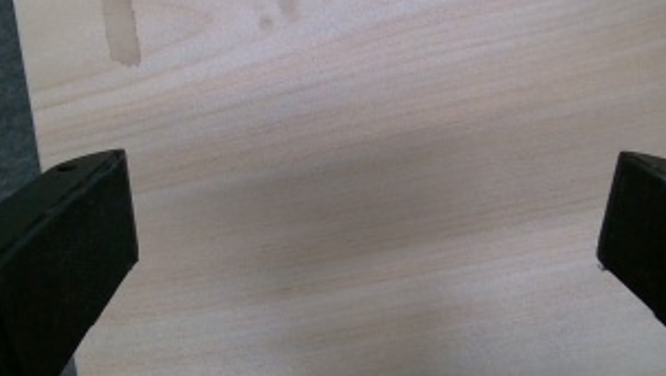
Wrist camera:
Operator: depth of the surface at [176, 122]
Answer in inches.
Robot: Close to 5.7 inches.
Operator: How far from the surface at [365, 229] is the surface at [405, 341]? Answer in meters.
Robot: 0.035 meters or so.
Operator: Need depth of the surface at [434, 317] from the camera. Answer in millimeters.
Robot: Somewhere near 143 millimeters.
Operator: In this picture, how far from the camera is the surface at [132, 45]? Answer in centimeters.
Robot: Looks like 14.6 centimeters.
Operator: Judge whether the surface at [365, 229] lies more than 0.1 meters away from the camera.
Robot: Yes
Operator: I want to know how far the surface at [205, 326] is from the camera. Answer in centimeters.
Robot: 14.4 centimeters.
